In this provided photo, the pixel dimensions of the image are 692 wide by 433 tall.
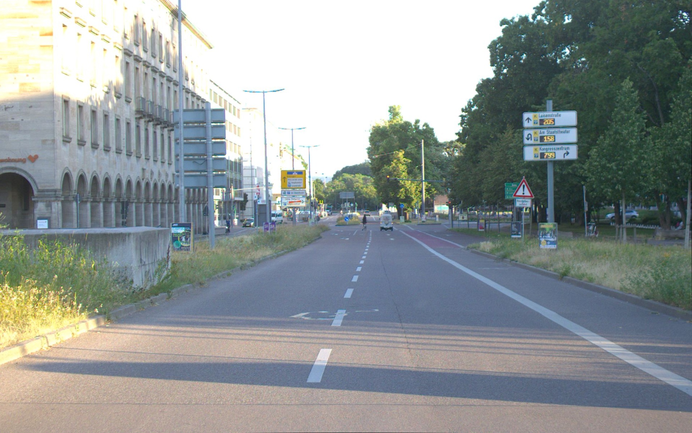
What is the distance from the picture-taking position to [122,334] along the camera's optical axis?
53.7 ft

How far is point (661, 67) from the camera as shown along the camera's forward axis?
60607mm

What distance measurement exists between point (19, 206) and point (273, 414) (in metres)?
65.0

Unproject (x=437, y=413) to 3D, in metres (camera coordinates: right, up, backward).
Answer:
(0.73, -1.56, -9.67)

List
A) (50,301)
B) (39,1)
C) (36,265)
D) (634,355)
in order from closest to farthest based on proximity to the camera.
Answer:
(634,355) → (50,301) → (36,265) → (39,1)

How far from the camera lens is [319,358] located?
1362 cm

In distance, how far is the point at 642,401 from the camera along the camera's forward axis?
1045cm

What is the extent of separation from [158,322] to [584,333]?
20.3ft

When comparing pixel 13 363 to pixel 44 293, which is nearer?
pixel 13 363

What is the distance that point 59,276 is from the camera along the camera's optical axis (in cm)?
1768

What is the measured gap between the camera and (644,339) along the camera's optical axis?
53.0 feet

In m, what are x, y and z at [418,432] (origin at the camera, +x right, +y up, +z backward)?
(0.53, -1.56, -8.81)

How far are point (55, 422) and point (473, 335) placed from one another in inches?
334

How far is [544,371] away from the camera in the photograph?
497 inches

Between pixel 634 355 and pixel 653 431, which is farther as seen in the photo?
pixel 634 355

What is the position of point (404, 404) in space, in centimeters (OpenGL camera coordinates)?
(50, -156, -1013)

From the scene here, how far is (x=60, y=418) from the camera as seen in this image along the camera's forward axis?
30.4 feet

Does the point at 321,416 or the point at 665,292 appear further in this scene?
the point at 665,292

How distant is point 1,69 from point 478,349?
191ft

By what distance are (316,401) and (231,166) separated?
111ft

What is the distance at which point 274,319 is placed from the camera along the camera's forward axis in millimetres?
18853

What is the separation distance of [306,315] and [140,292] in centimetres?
284

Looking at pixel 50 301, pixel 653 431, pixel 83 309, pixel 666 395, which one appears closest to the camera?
pixel 653 431
